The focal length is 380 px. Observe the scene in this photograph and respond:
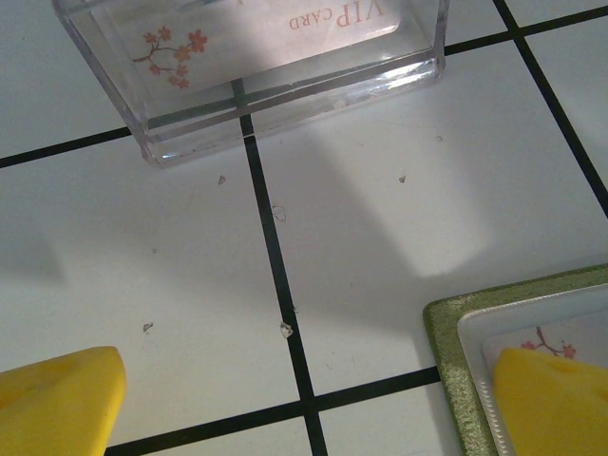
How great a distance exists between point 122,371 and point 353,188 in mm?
83

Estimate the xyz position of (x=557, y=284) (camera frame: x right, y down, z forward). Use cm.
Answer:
(7.2, 1.5, 10.5)

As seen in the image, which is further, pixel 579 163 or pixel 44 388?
pixel 579 163

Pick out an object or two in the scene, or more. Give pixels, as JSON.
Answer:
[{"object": "clear plastic box", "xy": [285, 95]}]

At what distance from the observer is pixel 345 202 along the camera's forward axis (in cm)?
11.7

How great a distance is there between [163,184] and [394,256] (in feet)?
0.255

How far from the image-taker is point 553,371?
0.077m

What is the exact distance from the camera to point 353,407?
10.0 centimetres

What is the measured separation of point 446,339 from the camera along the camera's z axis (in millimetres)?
102

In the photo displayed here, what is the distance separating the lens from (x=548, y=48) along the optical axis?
0.421 ft

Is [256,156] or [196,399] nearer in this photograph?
[196,399]

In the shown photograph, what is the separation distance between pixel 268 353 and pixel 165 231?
0.164 feet

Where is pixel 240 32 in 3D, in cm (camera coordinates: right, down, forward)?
(-1.9, -6.1, 11.5)

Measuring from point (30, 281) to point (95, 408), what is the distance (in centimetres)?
5.7

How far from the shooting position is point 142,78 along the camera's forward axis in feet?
0.384

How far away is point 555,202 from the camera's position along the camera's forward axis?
11.2 cm

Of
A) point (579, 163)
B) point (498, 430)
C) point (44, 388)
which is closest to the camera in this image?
point (44, 388)

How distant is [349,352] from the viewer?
0.104 meters
